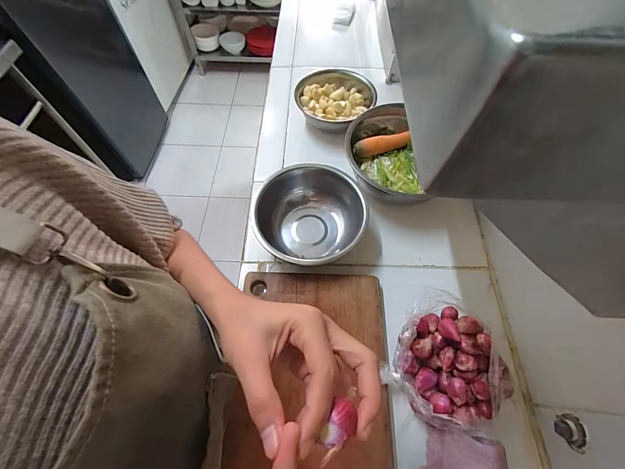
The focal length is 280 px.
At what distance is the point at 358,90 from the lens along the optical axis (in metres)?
0.671

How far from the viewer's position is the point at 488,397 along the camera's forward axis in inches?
14.25

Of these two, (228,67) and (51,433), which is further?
(228,67)

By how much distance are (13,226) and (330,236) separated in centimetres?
42.3

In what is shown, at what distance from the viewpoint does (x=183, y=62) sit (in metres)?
2.034

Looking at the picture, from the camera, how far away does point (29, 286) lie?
169 millimetres

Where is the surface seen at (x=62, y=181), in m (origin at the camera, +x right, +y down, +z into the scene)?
(-0.186, -0.039, 0.209)

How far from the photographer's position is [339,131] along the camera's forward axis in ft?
2.078

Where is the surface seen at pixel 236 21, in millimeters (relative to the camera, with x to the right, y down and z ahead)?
(-561, -1567, 2061)

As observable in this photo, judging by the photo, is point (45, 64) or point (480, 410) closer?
point (480, 410)

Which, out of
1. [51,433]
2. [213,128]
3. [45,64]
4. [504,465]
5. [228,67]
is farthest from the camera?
[228,67]

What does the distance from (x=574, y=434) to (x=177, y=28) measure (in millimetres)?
2563

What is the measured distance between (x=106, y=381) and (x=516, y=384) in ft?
1.709

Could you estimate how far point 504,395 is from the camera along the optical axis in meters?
0.380

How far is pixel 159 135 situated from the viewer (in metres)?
2.035

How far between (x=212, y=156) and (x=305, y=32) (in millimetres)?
1201

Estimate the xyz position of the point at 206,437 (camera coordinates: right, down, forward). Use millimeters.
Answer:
(-81, 155, 214)

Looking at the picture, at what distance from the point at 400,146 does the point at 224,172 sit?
1.647 m

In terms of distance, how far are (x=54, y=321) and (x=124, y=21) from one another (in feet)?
6.570

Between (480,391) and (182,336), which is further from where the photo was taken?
(480,391)

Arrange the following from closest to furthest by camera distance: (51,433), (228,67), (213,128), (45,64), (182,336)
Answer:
(51,433), (182,336), (45,64), (213,128), (228,67)

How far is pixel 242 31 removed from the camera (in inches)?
82.52

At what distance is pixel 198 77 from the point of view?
7.455 feet
